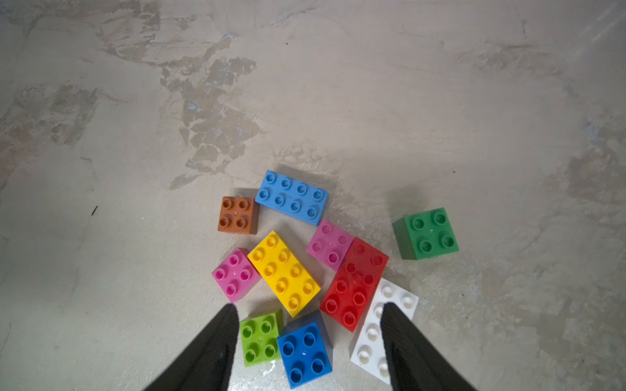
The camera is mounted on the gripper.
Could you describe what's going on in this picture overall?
A camera looks down at a group of toy building bricks in assorted colours on a worn, patchy grey surface. Most are clustered together near two dark gripper fingers at the bottom edge, while a dark green one sits a bit apart on the right.

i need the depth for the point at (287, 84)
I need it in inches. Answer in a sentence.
The camera is 10.5 inches from the point at (287, 84).

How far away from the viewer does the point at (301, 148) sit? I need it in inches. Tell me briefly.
9.6 inches from the camera.

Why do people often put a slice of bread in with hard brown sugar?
Its moisture softens the sugar

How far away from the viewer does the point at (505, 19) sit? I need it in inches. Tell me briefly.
9.9 inches.

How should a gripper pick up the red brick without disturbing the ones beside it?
Grip its sides and lift straight up

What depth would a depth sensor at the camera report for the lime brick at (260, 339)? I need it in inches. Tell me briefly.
About 7.2 inches from the camera.

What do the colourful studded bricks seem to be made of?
Hard plastic

